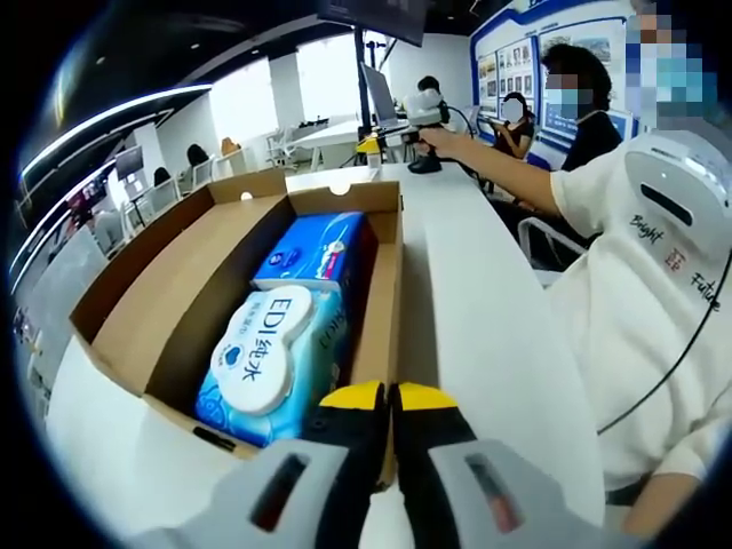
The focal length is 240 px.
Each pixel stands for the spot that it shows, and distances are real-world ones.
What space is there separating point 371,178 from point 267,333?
53.0cm

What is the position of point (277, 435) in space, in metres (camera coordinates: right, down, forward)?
(-0.061, 0.090, 0.107)

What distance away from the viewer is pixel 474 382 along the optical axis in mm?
179

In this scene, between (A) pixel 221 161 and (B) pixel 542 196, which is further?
(A) pixel 221 161

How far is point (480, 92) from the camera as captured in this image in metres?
2.89

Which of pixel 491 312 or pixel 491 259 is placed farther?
pixel 491 259

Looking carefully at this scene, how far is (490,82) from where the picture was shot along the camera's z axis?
2.56 meters

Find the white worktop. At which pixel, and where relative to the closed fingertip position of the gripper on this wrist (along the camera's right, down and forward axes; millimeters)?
(492, 343), offset (105, 11, 82)

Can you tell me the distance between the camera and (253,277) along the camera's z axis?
221 mm

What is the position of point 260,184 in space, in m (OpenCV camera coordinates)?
(-0.173, -0.131, 0.289)

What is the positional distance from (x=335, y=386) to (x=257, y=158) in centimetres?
498.6

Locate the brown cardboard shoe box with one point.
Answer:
[173,297]

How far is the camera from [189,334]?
134 millimetres

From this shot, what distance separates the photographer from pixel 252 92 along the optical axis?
119.51 inches

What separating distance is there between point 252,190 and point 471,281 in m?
0.32

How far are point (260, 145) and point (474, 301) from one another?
196.68 inches

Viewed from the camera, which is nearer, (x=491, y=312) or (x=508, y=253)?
(x=491, y=312)

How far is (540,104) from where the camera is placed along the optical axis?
5.545 feet

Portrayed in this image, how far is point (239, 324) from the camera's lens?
6.44 inches
